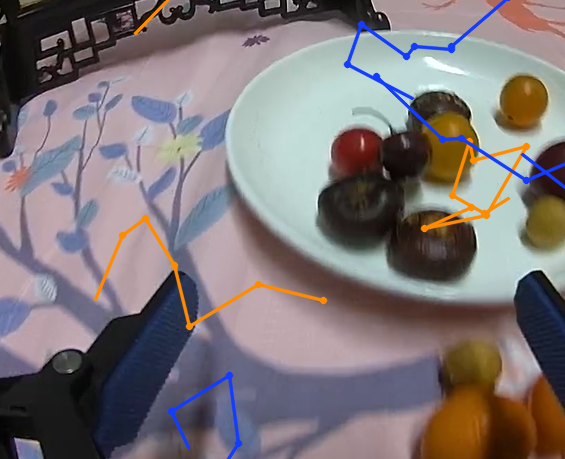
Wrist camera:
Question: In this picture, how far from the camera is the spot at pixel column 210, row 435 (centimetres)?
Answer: 15.9

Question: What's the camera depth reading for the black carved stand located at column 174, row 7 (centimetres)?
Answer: 36.8

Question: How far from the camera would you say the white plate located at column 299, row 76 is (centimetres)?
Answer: 29.3

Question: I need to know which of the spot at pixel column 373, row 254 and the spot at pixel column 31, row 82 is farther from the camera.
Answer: spot at pixel column 31, row 82

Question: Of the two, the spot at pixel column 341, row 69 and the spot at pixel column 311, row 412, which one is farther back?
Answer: spot at pixel column 341, row 69

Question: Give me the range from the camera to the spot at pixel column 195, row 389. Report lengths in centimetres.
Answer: 17.3

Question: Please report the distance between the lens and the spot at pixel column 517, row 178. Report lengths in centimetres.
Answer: 22.9

